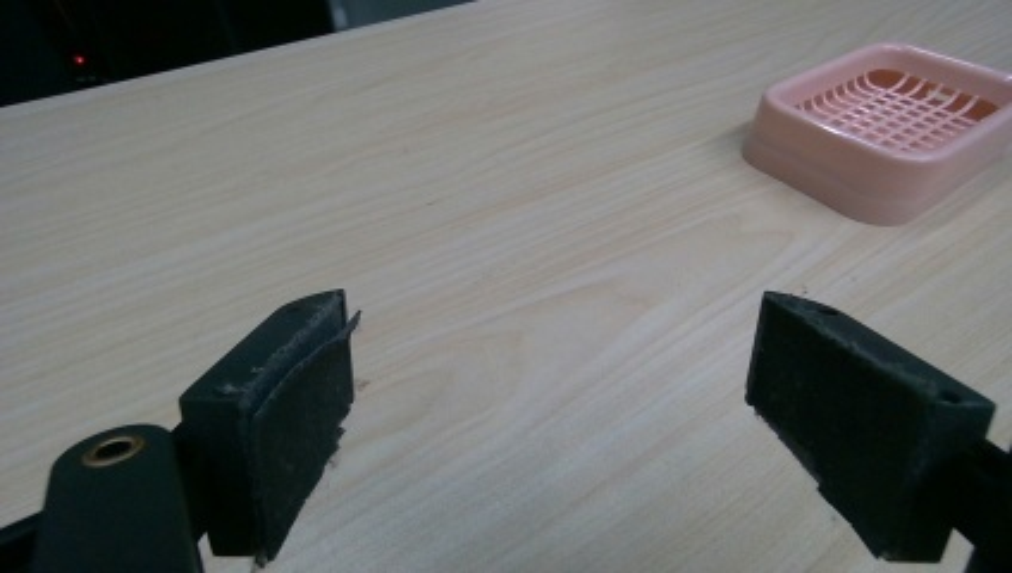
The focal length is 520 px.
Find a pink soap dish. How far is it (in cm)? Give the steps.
Pixel: (879, 127)
Edge pixels: (762, 98), (987, 162)
Span in pixels = √((987 − 762)² + (162 − 98)²) = 234 px
True span ≈ 10.6 cm
Distance = focal length × true span ÷ span in pixels = 520 × 10.6 ÷ 234 = 23.6 cm
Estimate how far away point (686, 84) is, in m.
0.330
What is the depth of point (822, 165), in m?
0.235
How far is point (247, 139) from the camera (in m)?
0.297
